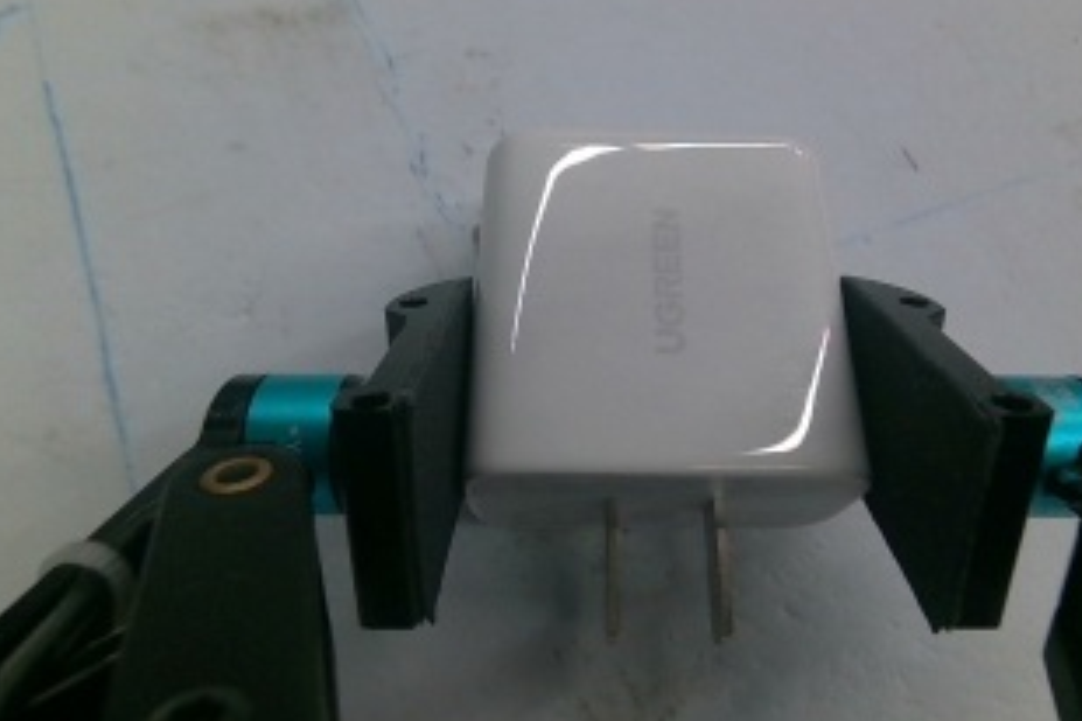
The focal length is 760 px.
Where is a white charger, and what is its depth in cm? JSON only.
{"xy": [663, 407], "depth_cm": 8.6}
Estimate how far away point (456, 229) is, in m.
0.127
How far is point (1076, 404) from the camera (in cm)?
7.8
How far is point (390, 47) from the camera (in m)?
0.144
